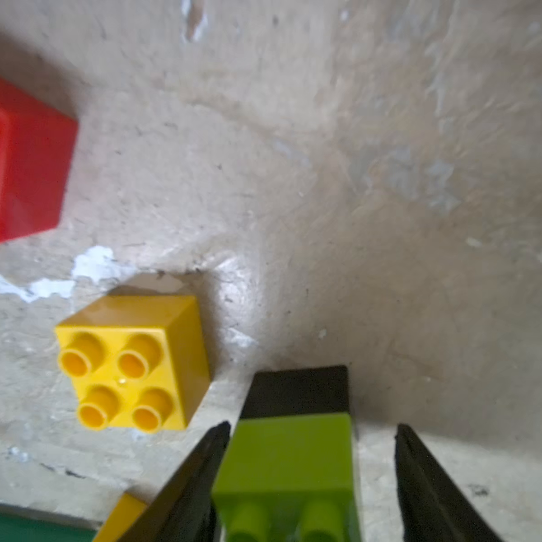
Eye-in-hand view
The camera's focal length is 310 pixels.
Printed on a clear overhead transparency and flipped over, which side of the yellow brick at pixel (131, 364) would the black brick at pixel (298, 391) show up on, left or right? left
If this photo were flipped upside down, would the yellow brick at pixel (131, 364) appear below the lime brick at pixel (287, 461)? yes
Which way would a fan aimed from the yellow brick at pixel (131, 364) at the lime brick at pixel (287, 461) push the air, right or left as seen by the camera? right
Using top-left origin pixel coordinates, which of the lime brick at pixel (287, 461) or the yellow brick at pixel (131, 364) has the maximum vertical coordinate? the lime brick
